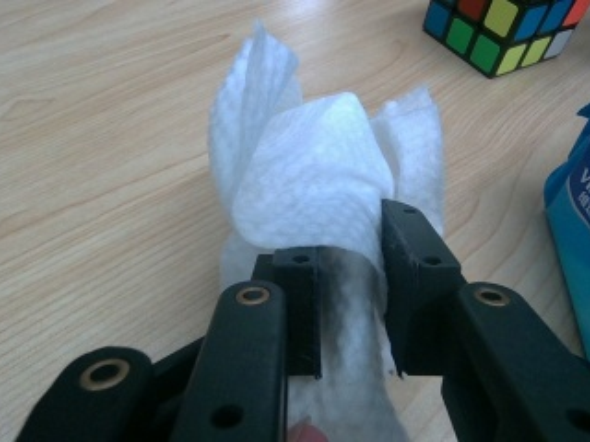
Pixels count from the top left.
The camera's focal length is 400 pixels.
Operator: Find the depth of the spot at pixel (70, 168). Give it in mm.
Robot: around 151 mm
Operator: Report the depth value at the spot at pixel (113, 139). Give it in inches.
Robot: around 6.4 in
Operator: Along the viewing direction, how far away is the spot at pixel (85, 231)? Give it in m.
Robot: around 0.135 m
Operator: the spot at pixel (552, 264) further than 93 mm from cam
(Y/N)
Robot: Y
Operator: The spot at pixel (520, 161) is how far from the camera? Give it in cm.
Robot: around 16.5 cm
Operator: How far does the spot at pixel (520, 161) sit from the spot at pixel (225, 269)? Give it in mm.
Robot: around 133 mm
